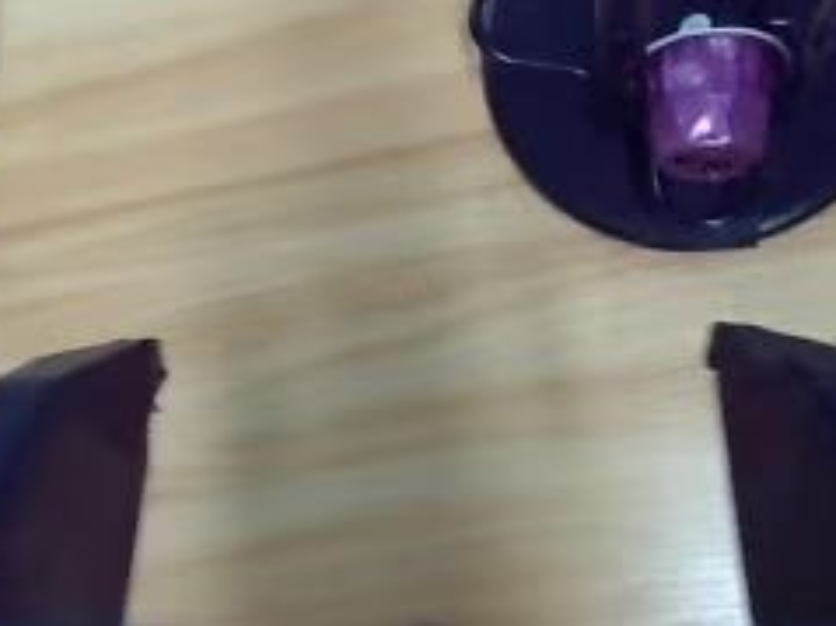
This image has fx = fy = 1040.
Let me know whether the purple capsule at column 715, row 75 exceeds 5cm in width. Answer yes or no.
no
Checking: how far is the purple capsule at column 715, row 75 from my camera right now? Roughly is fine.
around 23cm
